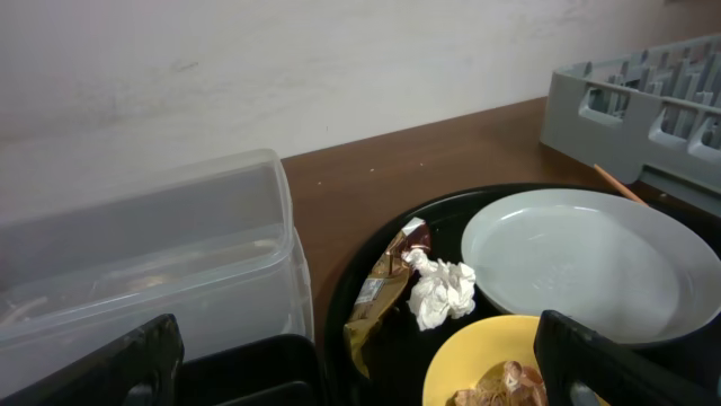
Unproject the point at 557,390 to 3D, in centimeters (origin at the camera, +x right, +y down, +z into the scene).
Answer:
(4.7, 4.4, 8.6)

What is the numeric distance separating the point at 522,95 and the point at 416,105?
219 mm

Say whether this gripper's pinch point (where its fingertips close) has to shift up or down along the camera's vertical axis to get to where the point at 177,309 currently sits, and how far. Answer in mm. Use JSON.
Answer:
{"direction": "down", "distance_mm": 31}

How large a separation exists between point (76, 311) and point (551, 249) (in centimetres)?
36.3

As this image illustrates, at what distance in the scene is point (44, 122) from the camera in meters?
0.490

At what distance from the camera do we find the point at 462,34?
0.602 m

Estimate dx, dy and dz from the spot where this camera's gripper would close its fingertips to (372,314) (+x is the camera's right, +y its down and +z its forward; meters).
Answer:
(0.009, 0.048, 0.175)

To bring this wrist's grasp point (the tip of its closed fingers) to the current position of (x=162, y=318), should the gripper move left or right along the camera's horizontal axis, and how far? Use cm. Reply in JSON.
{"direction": "left", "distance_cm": 4.8}

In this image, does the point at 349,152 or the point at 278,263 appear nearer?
the point at 278,263

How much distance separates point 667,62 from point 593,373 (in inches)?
26.34

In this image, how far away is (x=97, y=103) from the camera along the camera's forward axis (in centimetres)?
49.7

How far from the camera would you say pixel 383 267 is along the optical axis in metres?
0.323

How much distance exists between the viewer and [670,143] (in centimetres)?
37.0

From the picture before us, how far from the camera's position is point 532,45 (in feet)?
2.131

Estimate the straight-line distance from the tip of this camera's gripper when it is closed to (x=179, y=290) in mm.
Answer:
162

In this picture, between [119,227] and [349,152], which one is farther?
[349,152]

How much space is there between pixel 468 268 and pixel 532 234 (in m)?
0.111

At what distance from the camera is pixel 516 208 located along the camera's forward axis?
1.244 feet

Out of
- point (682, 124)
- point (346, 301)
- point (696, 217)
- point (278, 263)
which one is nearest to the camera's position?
point (278, 263)

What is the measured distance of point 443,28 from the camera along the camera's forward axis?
1.934ft

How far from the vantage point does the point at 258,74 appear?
0.541 m

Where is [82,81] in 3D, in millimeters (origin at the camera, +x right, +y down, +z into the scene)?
(-370, -162, 481)

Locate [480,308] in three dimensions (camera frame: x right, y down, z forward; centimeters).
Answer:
(9.6, 8.4, 29.4)

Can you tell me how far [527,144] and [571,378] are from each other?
0.519 meters

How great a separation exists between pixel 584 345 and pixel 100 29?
23.47 inches

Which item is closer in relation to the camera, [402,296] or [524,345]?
[524,345]

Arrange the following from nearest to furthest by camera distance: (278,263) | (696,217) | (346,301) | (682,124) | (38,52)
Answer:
(278,263)
(346,301)
(696,217)
(682,124)
(38,52)
